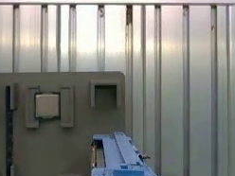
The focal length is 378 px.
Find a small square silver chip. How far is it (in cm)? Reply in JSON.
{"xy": [47, 105], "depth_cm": 50.9}
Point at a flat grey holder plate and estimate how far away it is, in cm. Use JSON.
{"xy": [48, 150], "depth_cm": 51.5}
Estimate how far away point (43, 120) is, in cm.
51.6
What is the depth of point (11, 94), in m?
0.497
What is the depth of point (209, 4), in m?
0.534
